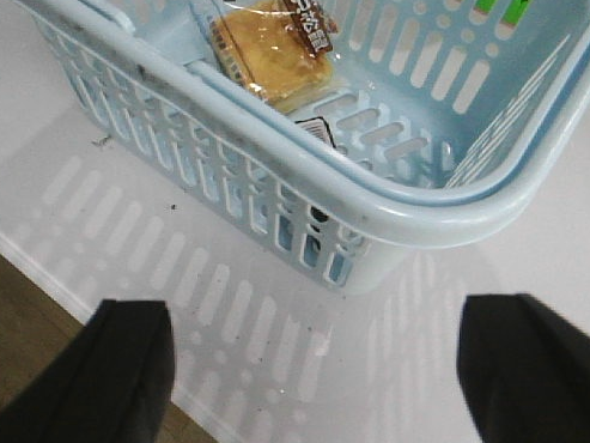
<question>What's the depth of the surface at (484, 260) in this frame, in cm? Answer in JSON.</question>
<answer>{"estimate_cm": 41.9}</answer>
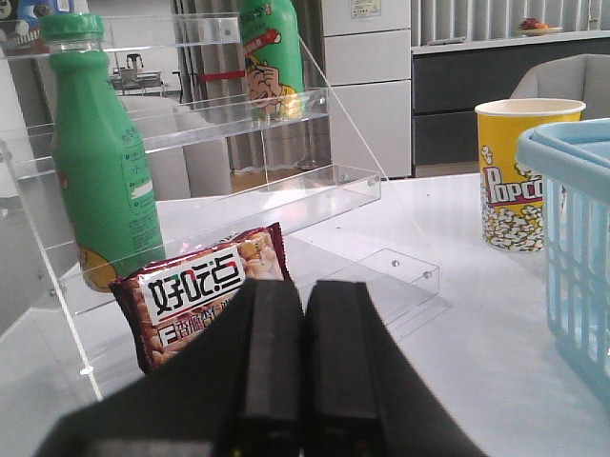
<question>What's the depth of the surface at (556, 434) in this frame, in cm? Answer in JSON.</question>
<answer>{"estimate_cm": 32.7}</answer>
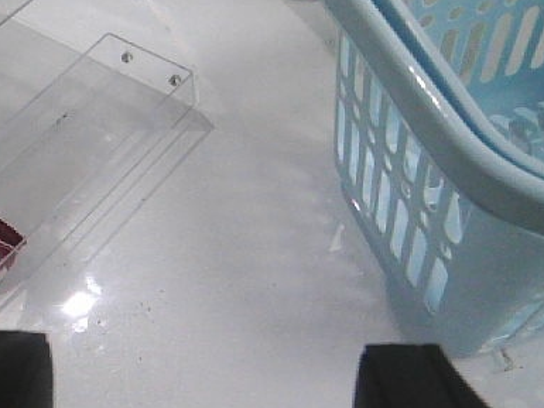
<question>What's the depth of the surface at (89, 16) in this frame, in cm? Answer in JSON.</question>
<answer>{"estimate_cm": 57.1}</answer>
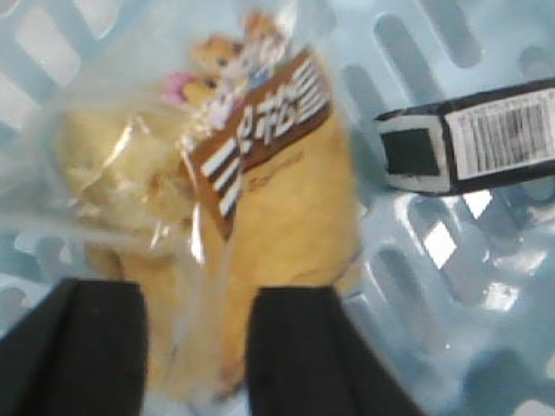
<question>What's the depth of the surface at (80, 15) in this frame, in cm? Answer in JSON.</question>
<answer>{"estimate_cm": 20.3}</answer>
